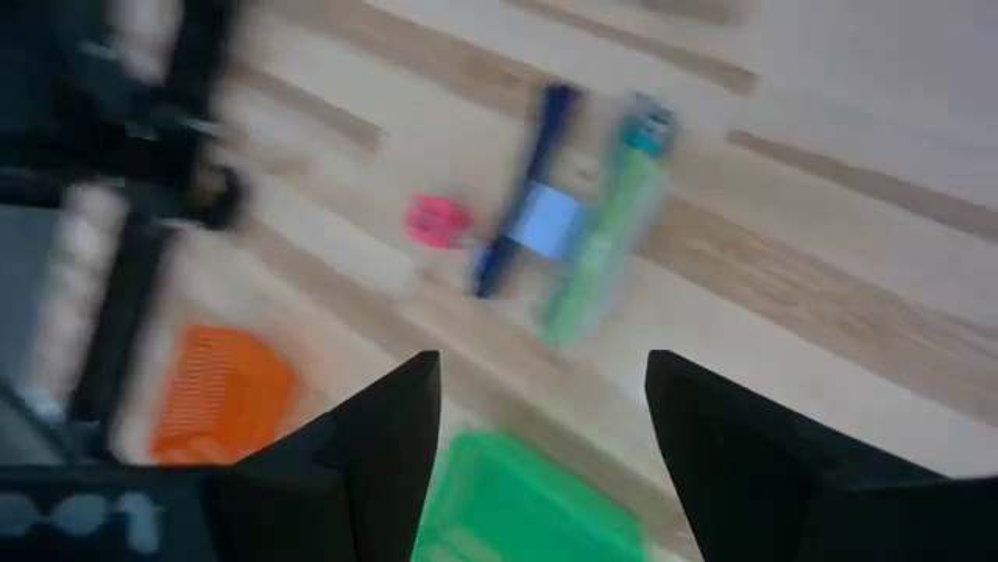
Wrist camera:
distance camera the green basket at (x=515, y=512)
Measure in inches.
Roughly 15.4 inches.

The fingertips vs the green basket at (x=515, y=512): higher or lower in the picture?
Higher.

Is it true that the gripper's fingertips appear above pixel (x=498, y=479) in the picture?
Yes.

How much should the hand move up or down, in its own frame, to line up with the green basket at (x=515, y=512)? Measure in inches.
Down: 9.6 inches.

